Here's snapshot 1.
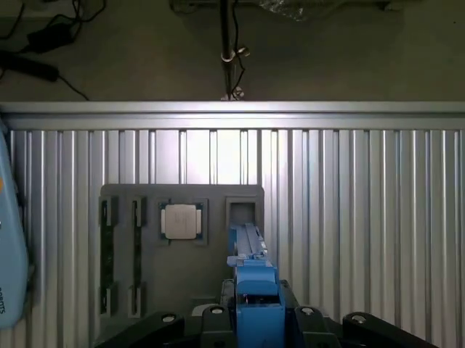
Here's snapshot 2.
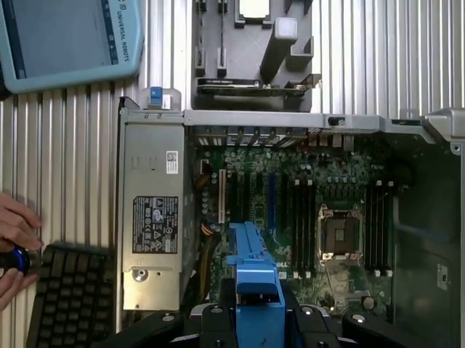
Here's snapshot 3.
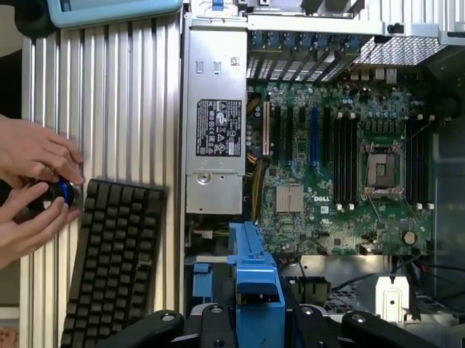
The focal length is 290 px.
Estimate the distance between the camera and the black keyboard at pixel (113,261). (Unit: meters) 0.45 m
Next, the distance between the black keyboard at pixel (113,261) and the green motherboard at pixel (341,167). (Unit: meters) 0.40 m
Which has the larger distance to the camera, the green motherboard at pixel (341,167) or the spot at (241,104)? the green motherboard at pixel (341,167)
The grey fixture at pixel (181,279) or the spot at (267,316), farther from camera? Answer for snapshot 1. the grey fixture at pixel (181,279)
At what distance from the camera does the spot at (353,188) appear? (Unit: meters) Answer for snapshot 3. 0.47 m
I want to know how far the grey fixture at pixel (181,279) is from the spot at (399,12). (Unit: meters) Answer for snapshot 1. 1.45 m
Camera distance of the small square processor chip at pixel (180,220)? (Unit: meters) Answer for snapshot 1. 0.34 m
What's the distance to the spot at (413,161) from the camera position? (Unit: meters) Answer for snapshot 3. 0.48 m
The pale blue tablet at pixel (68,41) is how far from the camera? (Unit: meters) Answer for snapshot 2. 0.45 m
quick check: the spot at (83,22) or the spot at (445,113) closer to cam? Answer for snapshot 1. the spot at (445,113)
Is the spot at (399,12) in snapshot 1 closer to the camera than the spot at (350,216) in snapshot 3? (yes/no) no
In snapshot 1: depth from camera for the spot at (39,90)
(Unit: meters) 1.20 m
